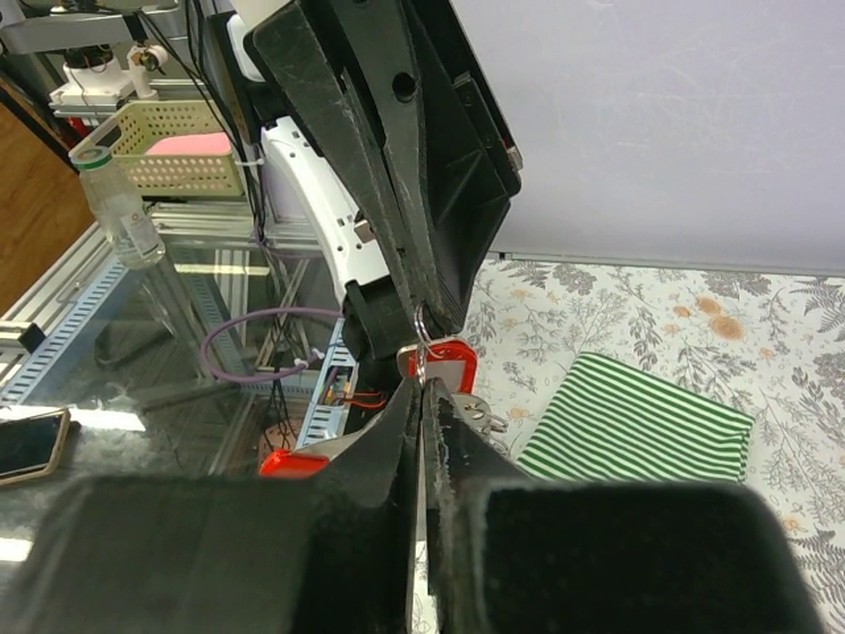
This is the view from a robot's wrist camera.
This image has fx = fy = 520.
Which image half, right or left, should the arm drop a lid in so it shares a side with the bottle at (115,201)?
left

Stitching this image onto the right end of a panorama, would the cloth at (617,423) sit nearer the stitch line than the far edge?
no

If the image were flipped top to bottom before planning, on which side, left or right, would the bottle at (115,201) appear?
left

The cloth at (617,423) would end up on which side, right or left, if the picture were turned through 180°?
left

